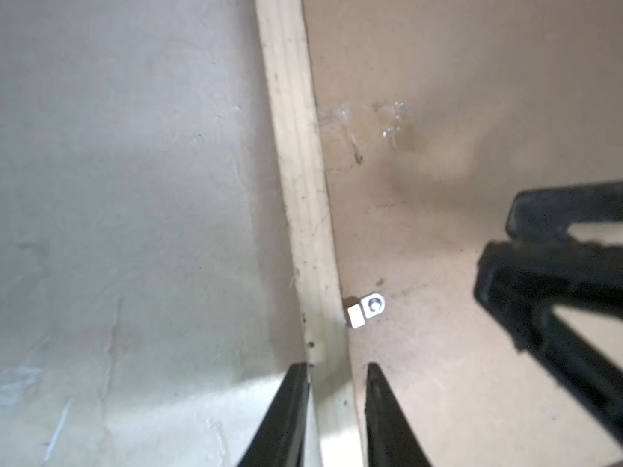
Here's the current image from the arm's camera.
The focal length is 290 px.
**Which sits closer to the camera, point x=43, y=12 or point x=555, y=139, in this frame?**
Point x=43, y=12

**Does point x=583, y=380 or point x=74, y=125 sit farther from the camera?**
Point x=74, y=125

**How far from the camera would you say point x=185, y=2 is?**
10 cm

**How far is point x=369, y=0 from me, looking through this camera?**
11 cm

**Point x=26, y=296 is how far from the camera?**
11 cm

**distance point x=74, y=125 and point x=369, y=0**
12 cm

